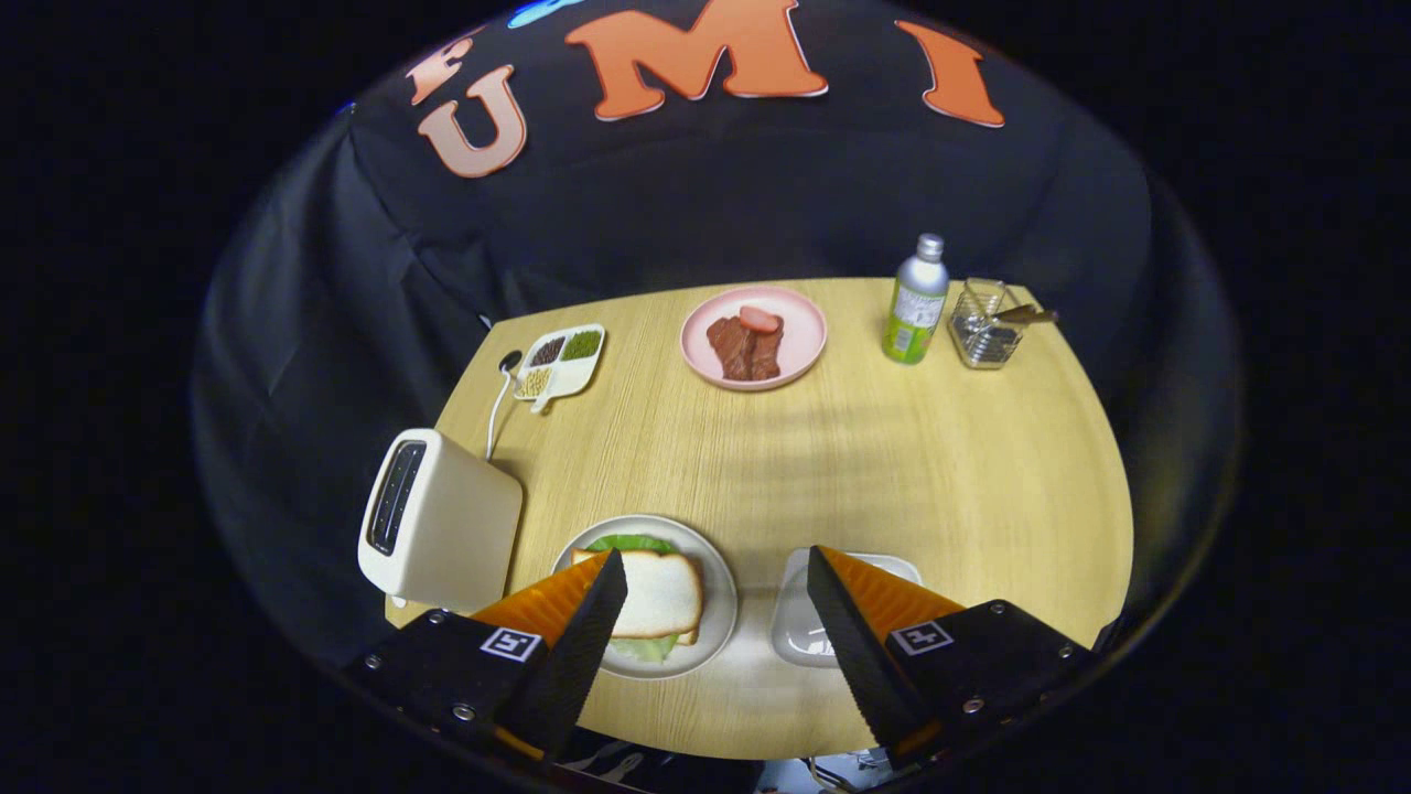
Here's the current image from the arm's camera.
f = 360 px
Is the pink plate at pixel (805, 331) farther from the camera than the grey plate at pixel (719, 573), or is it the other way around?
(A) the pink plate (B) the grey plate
(A)
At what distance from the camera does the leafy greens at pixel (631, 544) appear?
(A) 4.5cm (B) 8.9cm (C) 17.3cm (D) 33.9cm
(D)
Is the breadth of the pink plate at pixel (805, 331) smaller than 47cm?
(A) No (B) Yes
(B)
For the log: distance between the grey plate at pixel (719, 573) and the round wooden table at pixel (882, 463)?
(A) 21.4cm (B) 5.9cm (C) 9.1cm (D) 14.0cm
(A)
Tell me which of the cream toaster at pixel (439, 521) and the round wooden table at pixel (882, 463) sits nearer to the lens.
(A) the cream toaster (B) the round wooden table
(A)
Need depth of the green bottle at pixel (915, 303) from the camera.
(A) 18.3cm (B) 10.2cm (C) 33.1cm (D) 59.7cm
(C)
